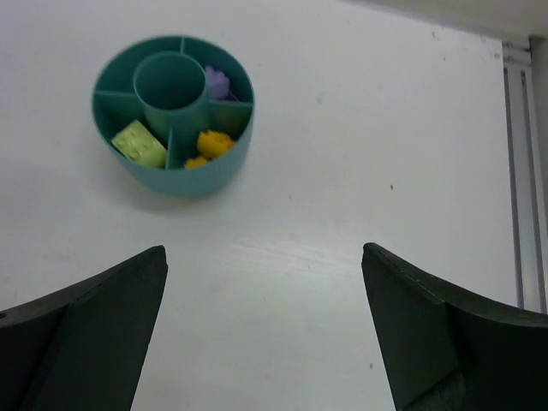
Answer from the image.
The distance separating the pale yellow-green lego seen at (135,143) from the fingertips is 22.1 cm.
